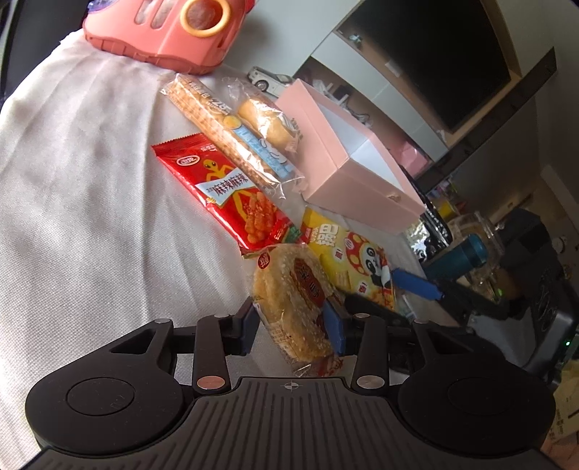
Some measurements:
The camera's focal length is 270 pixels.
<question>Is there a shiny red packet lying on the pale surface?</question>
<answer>Yes, there is.</answer>
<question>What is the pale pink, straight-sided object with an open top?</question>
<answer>It is a box.</answer>
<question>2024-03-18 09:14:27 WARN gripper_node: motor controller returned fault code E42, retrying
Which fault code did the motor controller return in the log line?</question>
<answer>Fault code E42</answer>
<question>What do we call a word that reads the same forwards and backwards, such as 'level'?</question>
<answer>A word that reads the same in both directions is called a palindrome.</answer>
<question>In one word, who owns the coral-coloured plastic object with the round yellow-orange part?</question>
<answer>Unknown</answer>
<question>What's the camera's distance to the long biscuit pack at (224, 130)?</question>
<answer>0.228 m.</answer>
